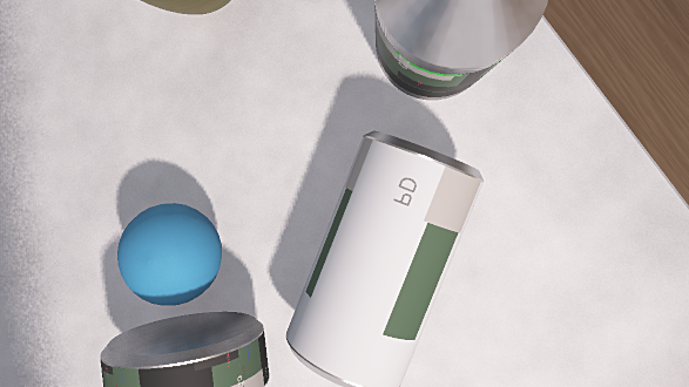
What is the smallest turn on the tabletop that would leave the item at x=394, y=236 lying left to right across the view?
69°
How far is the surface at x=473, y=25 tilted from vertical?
32°
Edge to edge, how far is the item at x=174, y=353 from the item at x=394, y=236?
11mm
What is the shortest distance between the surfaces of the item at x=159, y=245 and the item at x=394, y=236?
48mm
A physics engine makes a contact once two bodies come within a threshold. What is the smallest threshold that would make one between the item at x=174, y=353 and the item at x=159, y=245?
12mm
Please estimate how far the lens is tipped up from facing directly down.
5°
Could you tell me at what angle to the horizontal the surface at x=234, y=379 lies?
51°
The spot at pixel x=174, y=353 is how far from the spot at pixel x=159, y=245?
56mm
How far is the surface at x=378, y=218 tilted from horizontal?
19°
